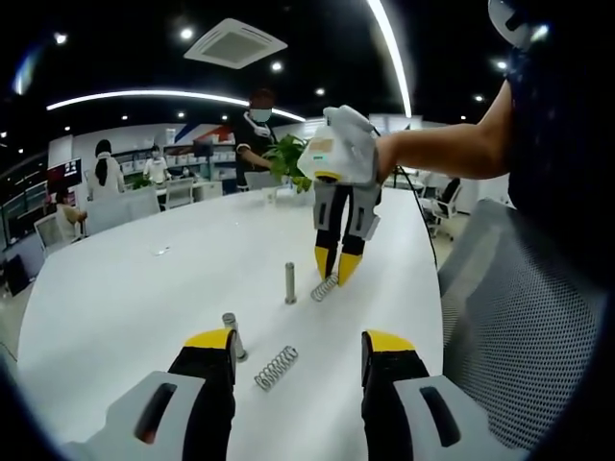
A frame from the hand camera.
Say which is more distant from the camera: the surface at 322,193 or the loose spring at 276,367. The surface at 322,193.
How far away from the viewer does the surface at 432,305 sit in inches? 9.6 inches.
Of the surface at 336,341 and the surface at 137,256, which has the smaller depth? The surface at 336,341.
